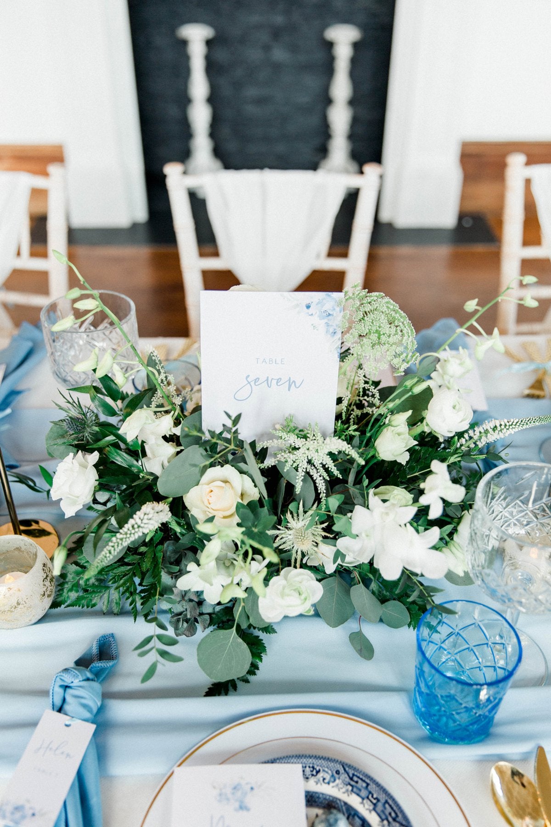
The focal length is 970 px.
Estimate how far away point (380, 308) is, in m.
1.058
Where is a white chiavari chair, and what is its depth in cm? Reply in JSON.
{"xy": [218, 264], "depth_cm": 188.8}
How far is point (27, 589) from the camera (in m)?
1.093
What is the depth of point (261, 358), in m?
1.061
